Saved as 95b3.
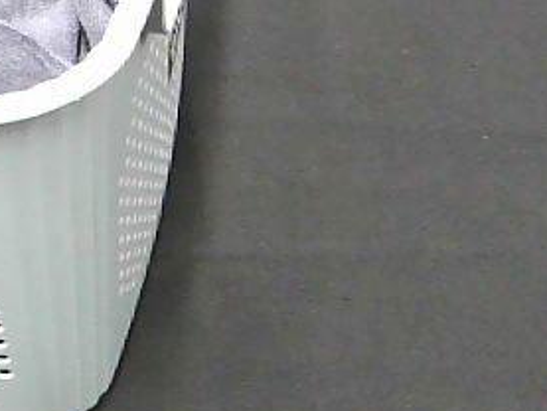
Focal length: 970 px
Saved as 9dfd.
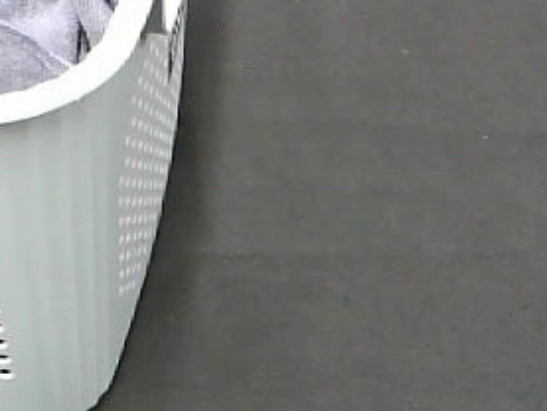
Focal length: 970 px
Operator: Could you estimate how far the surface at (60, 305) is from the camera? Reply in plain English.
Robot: The camera is 334mm from the surface at (60, 305).
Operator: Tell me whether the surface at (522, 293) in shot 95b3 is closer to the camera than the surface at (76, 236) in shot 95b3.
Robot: No
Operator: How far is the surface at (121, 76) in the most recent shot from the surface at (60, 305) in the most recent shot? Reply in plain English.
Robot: 97mm
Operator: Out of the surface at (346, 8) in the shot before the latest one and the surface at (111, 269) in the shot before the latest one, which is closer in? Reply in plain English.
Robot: The surface at (111, 269) in the shot before the latest one is closer to the camera.
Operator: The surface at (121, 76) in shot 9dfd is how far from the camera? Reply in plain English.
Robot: Close to 278mm.
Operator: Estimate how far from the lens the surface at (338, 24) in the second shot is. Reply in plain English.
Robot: Approximately 611mm.
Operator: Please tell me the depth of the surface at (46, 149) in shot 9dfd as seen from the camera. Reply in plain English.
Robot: That's 273mm.
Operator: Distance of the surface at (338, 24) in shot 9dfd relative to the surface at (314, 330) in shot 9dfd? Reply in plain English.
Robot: Roughly 231mm in a straight line.
